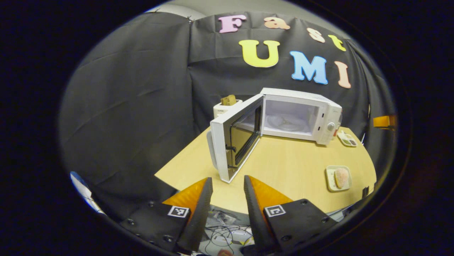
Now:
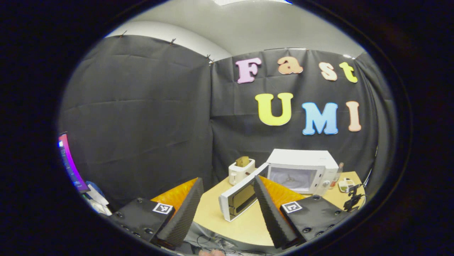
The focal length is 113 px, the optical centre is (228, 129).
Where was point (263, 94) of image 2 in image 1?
[247, 40]
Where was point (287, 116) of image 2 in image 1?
[274, 59]
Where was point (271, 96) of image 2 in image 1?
[256, 42]
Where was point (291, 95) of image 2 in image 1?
[277, 43]
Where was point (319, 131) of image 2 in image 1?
[309, 78]
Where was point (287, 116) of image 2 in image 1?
[274, 60]
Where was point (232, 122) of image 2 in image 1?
[213, 66]
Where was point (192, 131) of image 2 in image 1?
[168, 78]
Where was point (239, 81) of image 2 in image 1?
[221, 31]
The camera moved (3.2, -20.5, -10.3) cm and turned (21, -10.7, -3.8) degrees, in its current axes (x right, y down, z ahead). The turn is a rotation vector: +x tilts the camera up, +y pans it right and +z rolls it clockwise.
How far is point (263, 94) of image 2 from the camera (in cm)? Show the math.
Same point in image 1: (247, 40)
Lens distortion: too large to triangulate
Depth by eye ≈ 102.2 cm
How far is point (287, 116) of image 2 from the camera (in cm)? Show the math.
Same point in image 1: (274, 60)
Lens distortion: too large to triangulate
Depth by eye ≈ 93.5 cm
